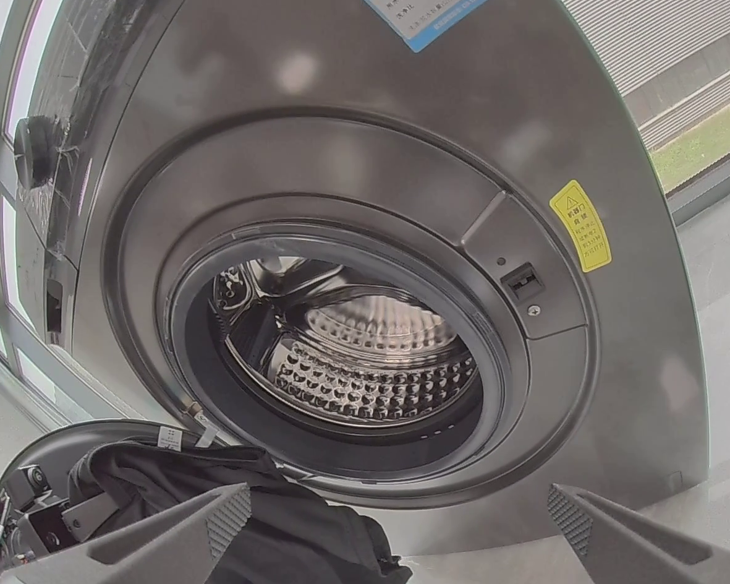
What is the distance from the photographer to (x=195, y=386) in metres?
0.315

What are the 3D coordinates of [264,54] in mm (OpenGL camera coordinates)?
(-51, 119, -139)

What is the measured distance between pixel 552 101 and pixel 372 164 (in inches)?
3.71

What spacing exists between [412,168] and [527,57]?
78mm

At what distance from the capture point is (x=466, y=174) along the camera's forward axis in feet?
0.514

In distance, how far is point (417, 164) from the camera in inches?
6.29

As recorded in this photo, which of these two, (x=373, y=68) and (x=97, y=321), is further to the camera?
(x=97, y=321)

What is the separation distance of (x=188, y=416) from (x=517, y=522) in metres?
0.475

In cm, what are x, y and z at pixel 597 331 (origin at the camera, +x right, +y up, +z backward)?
(15.6, -2.4, -18.3)

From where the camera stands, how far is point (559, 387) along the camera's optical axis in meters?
0.218

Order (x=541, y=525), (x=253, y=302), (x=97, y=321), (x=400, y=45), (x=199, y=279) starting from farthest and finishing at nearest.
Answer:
(x=253, y=302)
(x=541, y=525)
(x=97, y=321)
(x=199, y=279)
(x=400, y=45)

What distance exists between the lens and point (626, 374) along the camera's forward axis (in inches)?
7.61

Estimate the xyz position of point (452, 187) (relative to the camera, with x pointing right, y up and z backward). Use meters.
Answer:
(0.045, 0.056, -0.163)

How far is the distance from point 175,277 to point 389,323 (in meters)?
0.396

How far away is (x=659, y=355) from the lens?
7.02 inches

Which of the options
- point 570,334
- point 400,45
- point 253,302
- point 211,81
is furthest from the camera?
point 253,302

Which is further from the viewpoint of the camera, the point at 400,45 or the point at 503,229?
the point at 503,229

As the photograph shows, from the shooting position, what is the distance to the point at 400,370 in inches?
20.14

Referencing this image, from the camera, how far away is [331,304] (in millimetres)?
603

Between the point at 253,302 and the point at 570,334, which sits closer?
the point at 570,334

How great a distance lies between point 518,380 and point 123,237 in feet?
1.082

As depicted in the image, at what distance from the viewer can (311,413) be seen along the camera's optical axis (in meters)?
0.422

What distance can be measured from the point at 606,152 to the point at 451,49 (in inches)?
3.53
